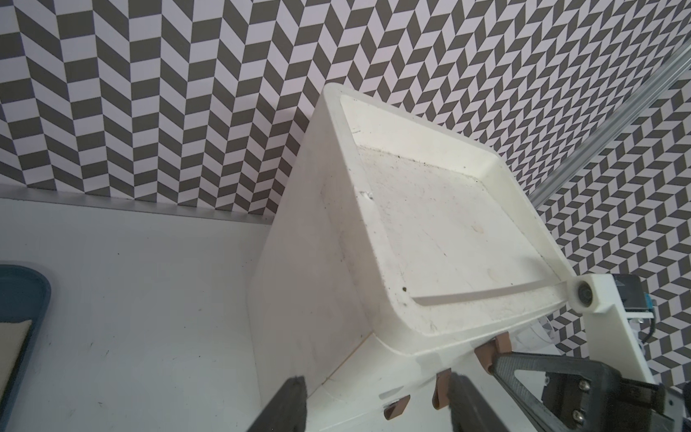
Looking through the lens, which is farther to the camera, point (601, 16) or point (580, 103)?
point (580, 103)

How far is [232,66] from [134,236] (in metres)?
0.237

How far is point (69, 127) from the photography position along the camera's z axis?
13.38 inches

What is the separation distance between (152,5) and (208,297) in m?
0.298

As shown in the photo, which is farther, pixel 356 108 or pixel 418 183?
pixel 418 183

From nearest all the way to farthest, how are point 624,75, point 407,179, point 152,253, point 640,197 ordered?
point 407,179, point 152,253, point 624,75, point 640,197

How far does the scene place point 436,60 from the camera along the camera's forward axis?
408 millimetres

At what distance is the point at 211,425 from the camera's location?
0.280 metres

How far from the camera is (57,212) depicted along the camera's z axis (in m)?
0.353

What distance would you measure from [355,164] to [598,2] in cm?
51.9

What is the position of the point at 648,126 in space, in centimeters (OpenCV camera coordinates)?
(68.7, -19.3, 58.8)

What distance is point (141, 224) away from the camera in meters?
0.388

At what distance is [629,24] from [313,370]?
70.1 cm

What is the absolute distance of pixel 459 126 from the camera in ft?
1.675

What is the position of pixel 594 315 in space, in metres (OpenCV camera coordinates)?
(0.222, 0.082, 0.231)

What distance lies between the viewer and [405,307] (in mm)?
143

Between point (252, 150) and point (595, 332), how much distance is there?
44.8cm

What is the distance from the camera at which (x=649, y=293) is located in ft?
1.869

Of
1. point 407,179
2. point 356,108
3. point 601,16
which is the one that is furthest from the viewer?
point 601,16

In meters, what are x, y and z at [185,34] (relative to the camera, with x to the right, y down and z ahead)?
(-0.167, -0.180, 0.309)

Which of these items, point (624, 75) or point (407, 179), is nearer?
point (407, 179)

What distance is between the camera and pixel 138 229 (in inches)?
15.03

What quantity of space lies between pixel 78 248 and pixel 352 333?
35.4 centimetres
